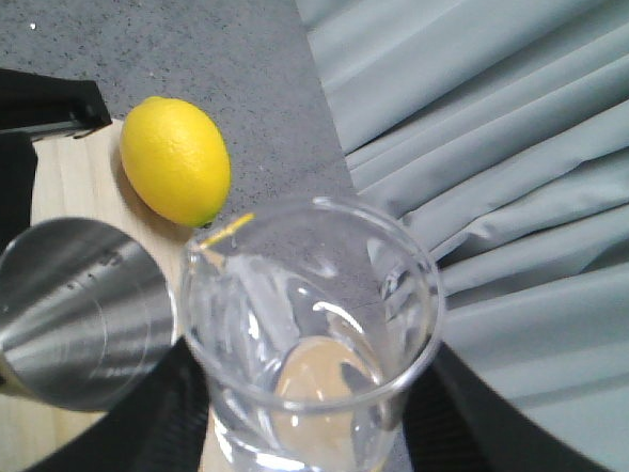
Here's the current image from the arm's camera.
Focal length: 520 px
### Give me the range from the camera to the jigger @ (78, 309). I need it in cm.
12.8

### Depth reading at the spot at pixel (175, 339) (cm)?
13.8

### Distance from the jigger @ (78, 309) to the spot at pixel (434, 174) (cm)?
53.9

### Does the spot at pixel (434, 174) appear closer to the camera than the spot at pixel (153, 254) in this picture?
No

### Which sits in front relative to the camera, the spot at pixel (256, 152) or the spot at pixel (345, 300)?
spot at pixel (345, 300)

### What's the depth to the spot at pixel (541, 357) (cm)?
58.2

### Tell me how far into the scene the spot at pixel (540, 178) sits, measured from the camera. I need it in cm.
54.2

